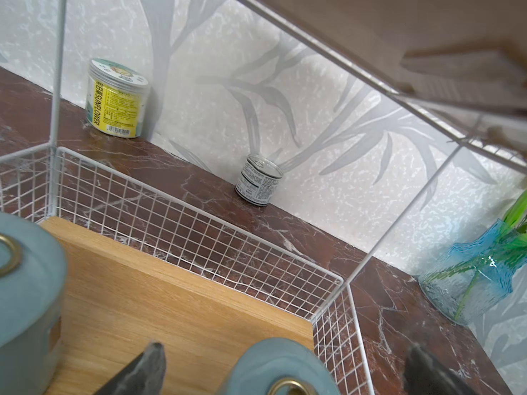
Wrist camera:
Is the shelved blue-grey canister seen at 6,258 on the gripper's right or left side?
left
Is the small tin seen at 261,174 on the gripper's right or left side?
left
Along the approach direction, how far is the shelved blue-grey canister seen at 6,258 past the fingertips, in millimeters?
~22 mm
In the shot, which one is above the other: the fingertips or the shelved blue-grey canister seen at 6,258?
the shelved blue-grey canister seen at 6,258
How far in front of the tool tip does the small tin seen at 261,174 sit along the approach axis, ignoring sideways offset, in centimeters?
~34.9 cm
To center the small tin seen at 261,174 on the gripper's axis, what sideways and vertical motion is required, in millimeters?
left: 42 mm and down: 41 mm
